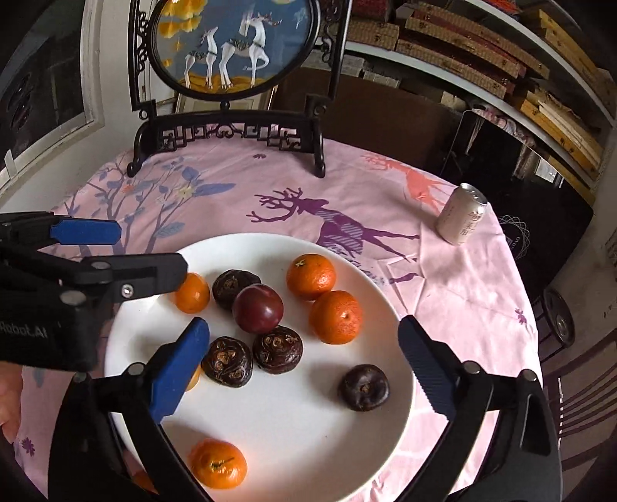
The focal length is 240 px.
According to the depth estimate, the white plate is 13.6 centimeters from the camera.
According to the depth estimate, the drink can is 29.2 centimeters from the camera.
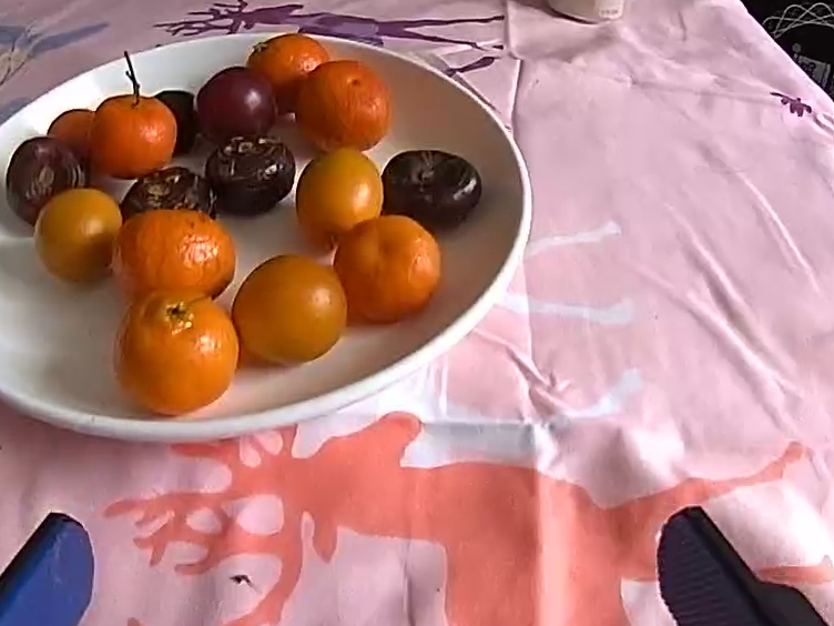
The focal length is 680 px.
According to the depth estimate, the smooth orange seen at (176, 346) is 20.1 centimeters from the camera.
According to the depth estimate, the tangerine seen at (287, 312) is 21.7 centimeters from the camera.
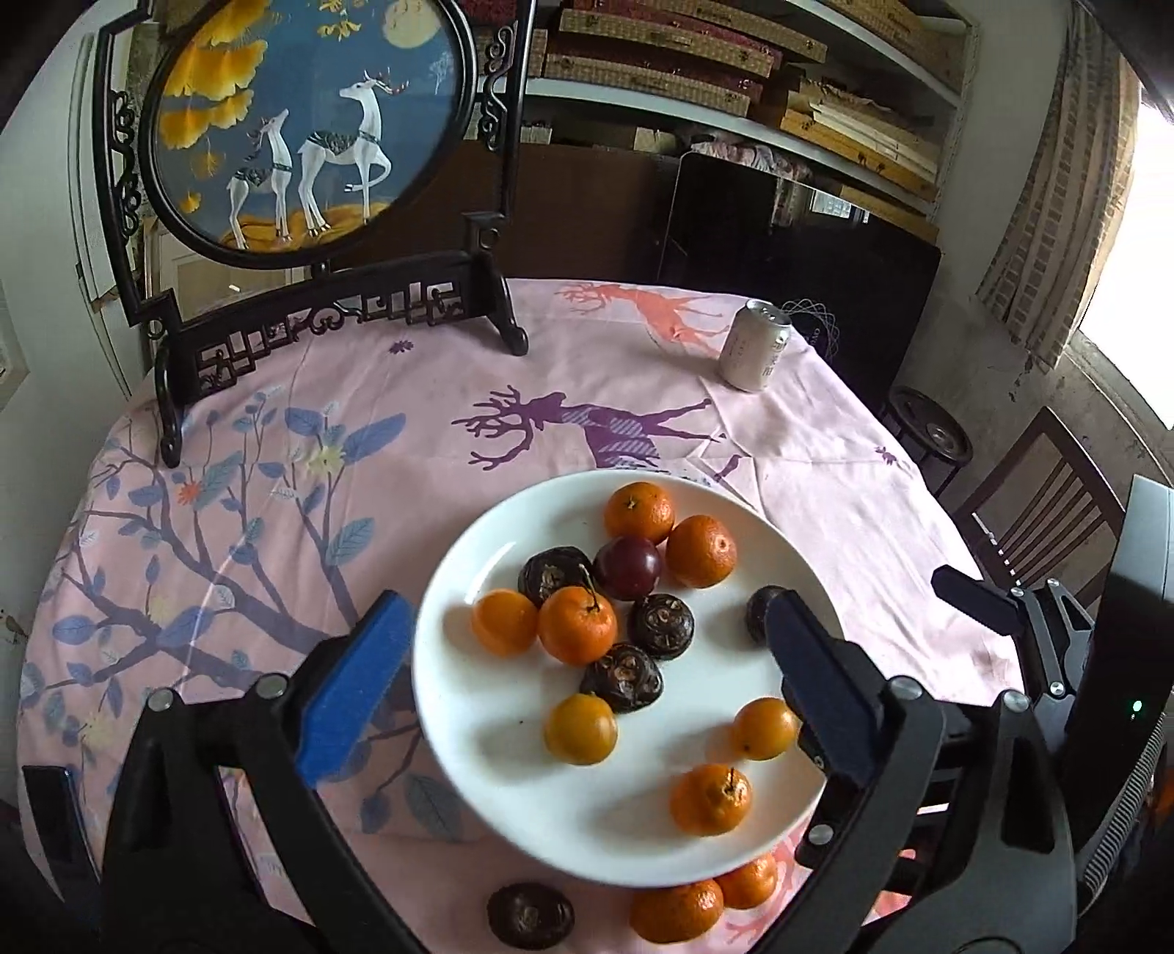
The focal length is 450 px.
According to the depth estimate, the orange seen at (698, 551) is 26.1 centimeters from the camera.
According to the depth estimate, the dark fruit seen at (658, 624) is 23.9 centimeters from the camera.
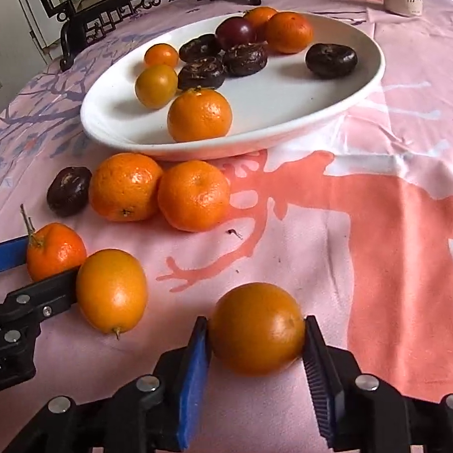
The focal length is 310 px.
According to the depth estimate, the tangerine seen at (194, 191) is 14.5 centimeters from the camera.
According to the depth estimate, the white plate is 20.8 centimeters from the camera.
